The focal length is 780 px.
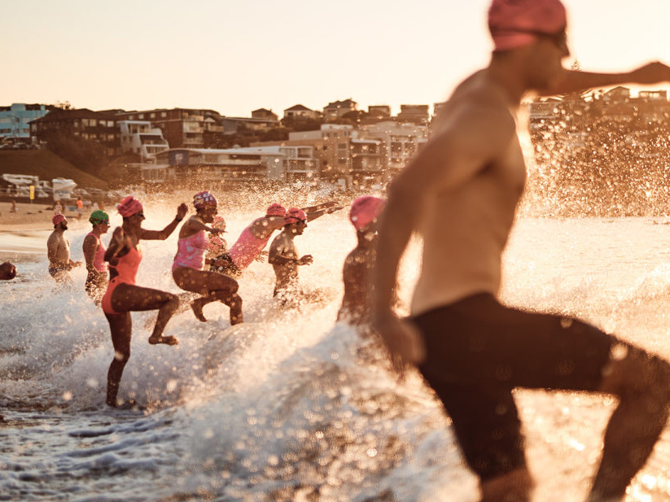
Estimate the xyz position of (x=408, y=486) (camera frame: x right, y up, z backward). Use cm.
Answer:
(41, -131, -438)

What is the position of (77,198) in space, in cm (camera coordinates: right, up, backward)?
(-2575, 533, -7845)

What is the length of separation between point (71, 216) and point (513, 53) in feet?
223

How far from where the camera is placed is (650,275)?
1754 cm

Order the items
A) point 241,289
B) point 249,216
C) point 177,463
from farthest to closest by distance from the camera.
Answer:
point 249,216 → point 241,289 → point 177,463

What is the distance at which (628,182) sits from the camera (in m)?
64.1

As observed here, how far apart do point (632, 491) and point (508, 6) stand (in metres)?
1.48

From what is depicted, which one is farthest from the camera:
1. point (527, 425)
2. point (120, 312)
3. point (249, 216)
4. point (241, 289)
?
point (249, 216)

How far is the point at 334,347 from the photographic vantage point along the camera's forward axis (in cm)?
695

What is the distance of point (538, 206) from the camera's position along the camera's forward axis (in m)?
61.3

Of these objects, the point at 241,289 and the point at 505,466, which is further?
the point at 241,289

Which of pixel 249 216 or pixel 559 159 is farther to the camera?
pixel 559 159

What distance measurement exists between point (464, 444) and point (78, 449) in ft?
15.8

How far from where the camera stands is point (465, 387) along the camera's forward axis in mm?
2151

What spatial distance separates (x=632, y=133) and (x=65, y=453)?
62.1 m

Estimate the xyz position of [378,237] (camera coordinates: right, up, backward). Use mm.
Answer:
(116, 34, -2029)

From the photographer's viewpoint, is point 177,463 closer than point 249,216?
Yes

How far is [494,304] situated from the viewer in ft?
6.90

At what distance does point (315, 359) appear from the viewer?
6.68m

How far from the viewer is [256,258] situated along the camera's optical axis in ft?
39.5

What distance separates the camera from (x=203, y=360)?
8.47 metres

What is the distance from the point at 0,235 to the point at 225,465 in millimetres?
43619

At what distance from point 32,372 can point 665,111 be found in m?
67.9
